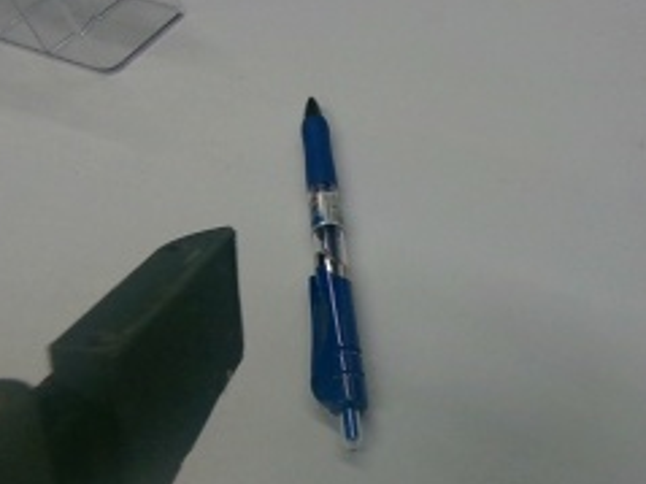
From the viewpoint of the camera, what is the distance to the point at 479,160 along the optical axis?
227 mm

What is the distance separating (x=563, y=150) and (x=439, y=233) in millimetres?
64

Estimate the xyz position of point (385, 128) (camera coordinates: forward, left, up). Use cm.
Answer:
(24.6, -2.7, 4.8)

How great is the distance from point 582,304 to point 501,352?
33mm

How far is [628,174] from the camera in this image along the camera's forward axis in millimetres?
210

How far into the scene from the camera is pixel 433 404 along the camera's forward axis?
0.18 m

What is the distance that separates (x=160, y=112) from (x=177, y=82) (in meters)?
0.02

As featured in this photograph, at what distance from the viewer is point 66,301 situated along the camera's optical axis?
0.730 feet

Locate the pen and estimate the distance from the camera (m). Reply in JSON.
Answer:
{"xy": [331, 263], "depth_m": 0.200}

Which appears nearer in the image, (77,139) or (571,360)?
(571,360)

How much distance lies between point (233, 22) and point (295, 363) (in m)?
0.20

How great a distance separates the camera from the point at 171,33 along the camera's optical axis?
1.024 ft

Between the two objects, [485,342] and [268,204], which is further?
[268,204]

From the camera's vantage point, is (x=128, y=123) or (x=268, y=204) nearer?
(x=268, y=204)

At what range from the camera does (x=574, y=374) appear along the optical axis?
17.2cm

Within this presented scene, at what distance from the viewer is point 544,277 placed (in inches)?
7.57

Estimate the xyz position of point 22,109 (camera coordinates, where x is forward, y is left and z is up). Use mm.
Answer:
(293, 137, 62)

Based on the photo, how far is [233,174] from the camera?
245 millimetres
